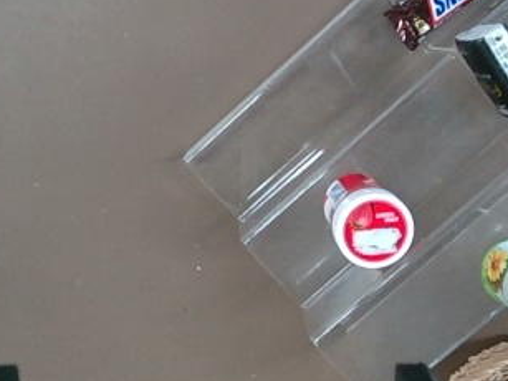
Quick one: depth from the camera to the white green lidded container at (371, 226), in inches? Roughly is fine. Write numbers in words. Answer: sixteen inches
